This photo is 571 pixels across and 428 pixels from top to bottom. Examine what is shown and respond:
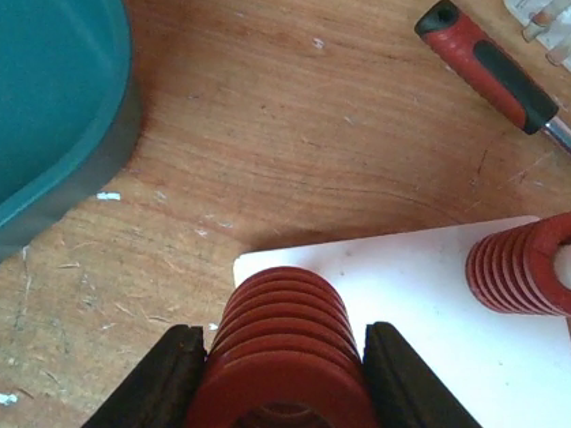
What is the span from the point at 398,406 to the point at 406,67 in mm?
184

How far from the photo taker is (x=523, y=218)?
0.21 meters

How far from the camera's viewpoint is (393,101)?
225 millimetres

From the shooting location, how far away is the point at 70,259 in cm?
21.3

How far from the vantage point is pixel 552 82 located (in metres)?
0.23

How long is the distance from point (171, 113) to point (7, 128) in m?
0.07

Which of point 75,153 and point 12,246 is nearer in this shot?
point 75,153

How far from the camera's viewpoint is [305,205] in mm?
218

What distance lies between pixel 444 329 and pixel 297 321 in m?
0.12

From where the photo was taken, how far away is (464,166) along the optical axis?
0.22 metres

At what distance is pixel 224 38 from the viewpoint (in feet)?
0.74

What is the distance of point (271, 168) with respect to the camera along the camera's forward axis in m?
0.22

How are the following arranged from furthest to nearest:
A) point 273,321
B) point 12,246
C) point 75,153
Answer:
point 12,246 > point 75,153 > point 273,321

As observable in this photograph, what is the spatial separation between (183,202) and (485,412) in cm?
13.8

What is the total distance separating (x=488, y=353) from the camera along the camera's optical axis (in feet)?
0.65

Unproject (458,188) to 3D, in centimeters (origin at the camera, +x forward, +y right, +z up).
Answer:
(22.1, 7.2, 1.1)

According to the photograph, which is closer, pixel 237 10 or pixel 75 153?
pixel 75 153

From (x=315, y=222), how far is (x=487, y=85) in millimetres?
90

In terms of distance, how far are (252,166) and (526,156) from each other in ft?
0.38

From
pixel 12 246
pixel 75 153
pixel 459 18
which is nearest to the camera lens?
pixel 75 153

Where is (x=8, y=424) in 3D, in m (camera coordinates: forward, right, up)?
(0.205, -0.104, -0.079)

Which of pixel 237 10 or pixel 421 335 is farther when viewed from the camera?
pixel 237 10

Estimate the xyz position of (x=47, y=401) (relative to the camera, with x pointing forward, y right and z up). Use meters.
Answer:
(0.206, -0.091, -0.071)
